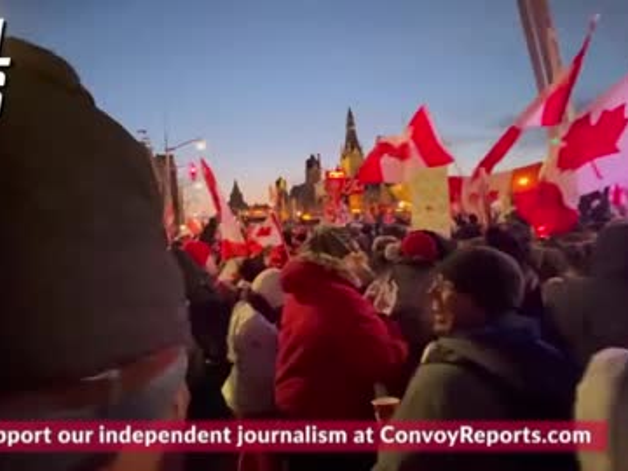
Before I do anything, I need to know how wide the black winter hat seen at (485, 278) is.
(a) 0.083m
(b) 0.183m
b
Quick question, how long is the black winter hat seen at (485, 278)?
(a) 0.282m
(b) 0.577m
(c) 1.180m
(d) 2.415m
a
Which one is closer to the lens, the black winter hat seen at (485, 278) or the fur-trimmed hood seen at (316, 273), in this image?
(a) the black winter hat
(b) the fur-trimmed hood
a
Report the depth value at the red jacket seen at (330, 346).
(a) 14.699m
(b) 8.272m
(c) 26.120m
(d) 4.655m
d
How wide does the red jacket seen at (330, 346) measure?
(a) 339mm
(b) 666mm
b
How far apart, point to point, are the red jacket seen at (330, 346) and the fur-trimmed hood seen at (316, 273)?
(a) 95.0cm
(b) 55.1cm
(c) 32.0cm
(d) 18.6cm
c
